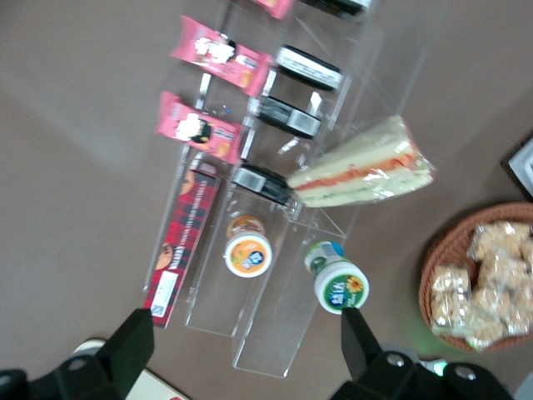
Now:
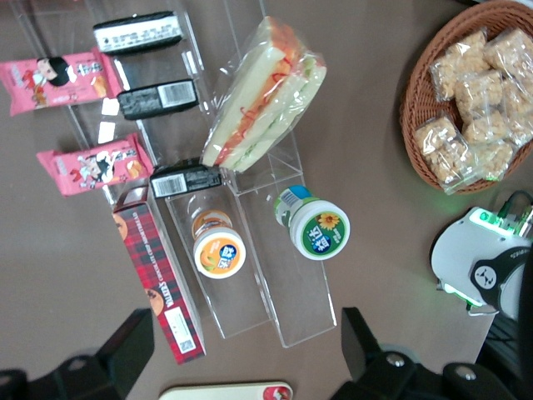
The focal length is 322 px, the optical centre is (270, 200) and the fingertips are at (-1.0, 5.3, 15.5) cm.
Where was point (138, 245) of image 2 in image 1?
[187, 206]
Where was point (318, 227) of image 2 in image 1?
[344, 284]
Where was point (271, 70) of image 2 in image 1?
[394, 155]
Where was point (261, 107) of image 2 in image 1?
[366, 173]
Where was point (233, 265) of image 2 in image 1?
[252, 270]
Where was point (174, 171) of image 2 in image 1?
[260, 172]
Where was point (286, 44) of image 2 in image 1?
[415, 146]
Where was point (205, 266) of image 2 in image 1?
[232, 256]
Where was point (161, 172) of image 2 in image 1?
[250, 166]
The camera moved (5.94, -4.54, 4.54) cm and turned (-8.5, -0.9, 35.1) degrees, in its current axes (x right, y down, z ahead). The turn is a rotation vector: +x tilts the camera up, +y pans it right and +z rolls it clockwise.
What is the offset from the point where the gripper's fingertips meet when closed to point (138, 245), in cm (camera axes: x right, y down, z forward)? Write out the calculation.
In image 1: (187, 206)
Lens distortion: small
Corrected for the turn = (187, 206) rotated by (8.5, 0.9, -35.1) degrees = (197, 206)
Shift in x = 197 - 138 = 59 px
Pixels from centre = 197 - 270 = -73 px
Depth = (focal length · move right - pixels from centre · move ahead) / shift = (322 · 5.94 - (-73) · 4.54) / 59 = (1912.68 - (-331.42)) / 59 = 2244.1 / 59 = 38.0 cm
Right of the camera = (x - centre x) · depth / focal length = (138 - 270) · 38.0 / 322 = -15.6 cm
Down from the camera = (y - centre y) · depth / focal length = (245 - 200) · 38.0 / 322 = 5.3 cm
Offset = (right, down, depth) - fingertips = (-15.6, 5.3, 38.0) - (-1.0, 5.3, 15.5) = (-14.6, 0.0, 22.5) cm
Would closing now pinch that exact spot? no
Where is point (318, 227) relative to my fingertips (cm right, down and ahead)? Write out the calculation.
In image 1: (344, 284)
Lens distortion: small
Corrected for the turn = (344, 284) rotated by (8.5, 0.9, -35.1) degrees = (368, 180)
Shift in x = 368 - 318 = 50 px
Pixels from centre = 368 - 270 = 98 px
Depth = (focal length · move right - pixels from centre · move ahead) / shift = (322 · 5.94 - 98 · 4.54) / 50 = (1912.68 - 444.92) / 50 = 1467.76 / 50 = 29.4 cm
Right of the camera = (x - centre x) · depth / focal length = (318 - 270) · 29.4 / 322 = 4.4 cm
Down from the camera = (y - centre y) · depth / focal length = (227 - 200) · 29.4 / 322 = 2.5 cm
Offset = (right, down, depth) - fingertips = (4.4, 2.5, 29.4) - (-1.0, 5.3, 15.5) = (5.4, -2.8, 13.9) cm
Would closing now pinch that exact spot? no
